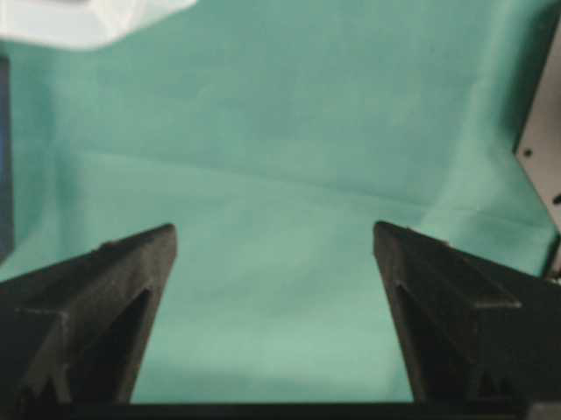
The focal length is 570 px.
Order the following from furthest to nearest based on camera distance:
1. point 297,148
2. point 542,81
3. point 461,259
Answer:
point 297,148, point 542,81, point 461,259

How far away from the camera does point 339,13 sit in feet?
1.135

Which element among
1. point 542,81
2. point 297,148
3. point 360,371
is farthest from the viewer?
point 360,371

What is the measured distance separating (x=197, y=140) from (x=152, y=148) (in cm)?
3.1

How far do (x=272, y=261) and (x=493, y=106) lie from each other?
7.16 inches

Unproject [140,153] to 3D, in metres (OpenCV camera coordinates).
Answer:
(-0.093, -0.044, 0.387)

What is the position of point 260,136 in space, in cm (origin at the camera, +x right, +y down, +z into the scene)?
(-1.1, -5.4, 37.9)

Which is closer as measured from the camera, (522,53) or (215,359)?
(522,53)

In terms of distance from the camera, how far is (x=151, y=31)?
0.356 metres

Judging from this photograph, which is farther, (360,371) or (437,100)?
(360,371)

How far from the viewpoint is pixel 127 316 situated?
0.131 metres

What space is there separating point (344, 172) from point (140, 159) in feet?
0.455

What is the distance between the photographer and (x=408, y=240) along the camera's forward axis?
134 millimetres

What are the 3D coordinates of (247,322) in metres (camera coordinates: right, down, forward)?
(-0.022, 0.080, 0.435)

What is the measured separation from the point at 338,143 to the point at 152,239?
0.830 feet

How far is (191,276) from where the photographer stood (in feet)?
1.386

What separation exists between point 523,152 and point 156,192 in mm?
243

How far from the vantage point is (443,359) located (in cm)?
12.1

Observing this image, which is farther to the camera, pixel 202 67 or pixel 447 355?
pixel 202 67

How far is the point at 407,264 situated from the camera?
0.435 ft

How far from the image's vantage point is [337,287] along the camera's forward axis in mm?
419

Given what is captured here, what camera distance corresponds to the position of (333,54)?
1.167 feet
